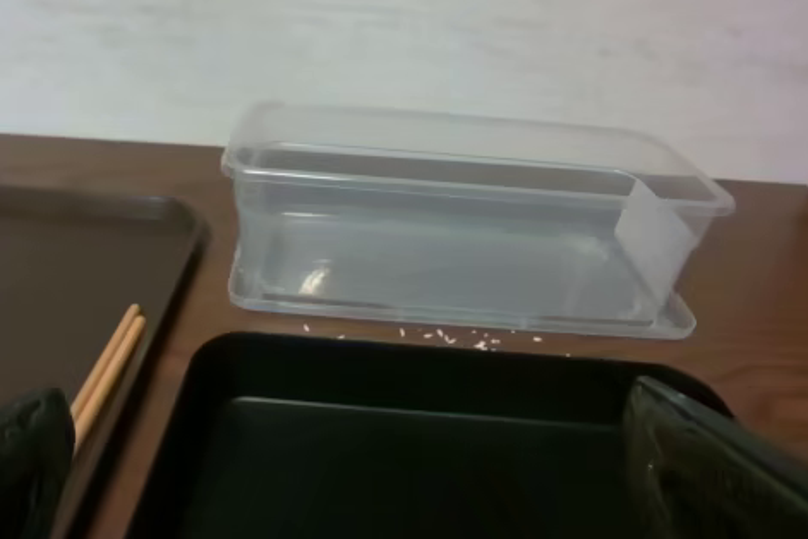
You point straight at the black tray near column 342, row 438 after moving 0.3 centimetres right and 15.1 centimetres down.
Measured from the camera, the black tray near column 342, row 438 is 29.3 centimetres away.
